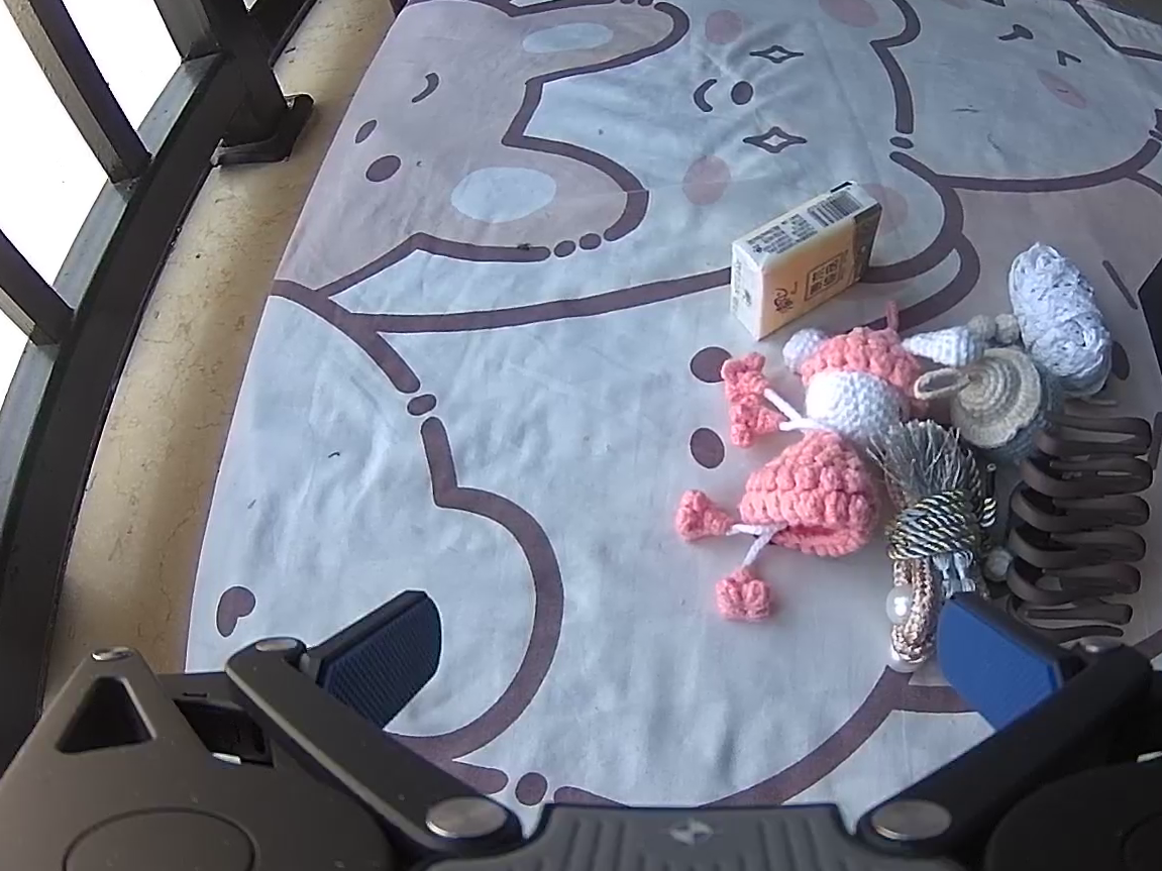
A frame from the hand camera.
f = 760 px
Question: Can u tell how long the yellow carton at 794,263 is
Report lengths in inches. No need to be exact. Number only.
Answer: 3

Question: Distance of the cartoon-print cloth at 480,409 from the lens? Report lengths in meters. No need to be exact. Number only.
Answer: 0.35

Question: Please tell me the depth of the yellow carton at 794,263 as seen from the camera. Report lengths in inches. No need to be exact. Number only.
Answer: 13

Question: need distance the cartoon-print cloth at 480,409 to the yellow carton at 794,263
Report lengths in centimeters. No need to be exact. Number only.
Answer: 16

